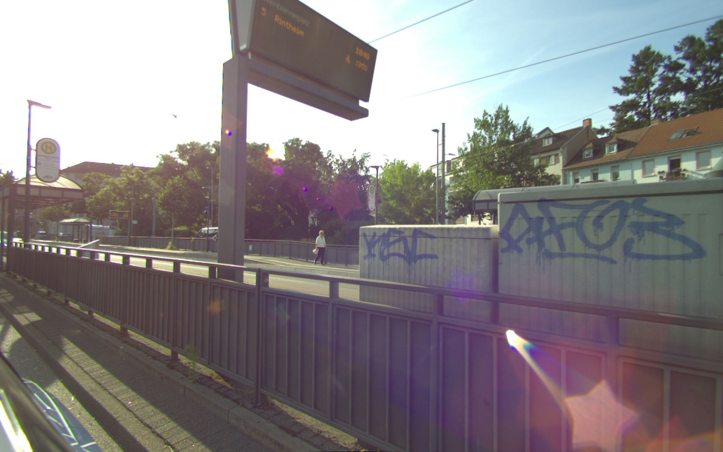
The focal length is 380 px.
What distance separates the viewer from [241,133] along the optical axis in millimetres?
3117

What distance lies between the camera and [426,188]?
3055 cm

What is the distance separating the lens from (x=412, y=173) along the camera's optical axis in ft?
103

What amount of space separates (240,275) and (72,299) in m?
8.65

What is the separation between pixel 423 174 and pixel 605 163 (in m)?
24.6

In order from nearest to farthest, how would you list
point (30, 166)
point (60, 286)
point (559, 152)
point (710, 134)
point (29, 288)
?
point (60, 286) < point (29, 288) < point (30, 166) < point (710, 134) < point (559, 152)

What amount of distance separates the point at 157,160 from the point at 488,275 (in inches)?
1784

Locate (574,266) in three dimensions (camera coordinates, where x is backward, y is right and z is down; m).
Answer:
(-11.79, 6.85, 1.28)

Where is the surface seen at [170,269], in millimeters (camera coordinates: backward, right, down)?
(-16158, -7994, 1894)

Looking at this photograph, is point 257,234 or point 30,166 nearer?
point 30,166

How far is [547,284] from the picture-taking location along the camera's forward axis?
11363 mm

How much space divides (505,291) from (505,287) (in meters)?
0.10

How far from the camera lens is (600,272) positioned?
16715 mm

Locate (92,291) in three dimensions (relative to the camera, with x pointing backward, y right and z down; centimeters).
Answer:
(-558, -391, 97)

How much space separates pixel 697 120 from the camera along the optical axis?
37800 millimetres

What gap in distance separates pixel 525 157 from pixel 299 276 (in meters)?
36.6

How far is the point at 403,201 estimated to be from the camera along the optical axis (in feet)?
98.0

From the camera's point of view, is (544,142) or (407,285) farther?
(544,142)

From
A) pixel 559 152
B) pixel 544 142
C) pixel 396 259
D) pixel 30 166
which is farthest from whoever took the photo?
pixel 544 142

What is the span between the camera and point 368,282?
12195 millimetres

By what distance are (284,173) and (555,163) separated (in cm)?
3471

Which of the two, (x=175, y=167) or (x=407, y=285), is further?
(x=175, y=167)

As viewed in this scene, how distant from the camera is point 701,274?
9831mm
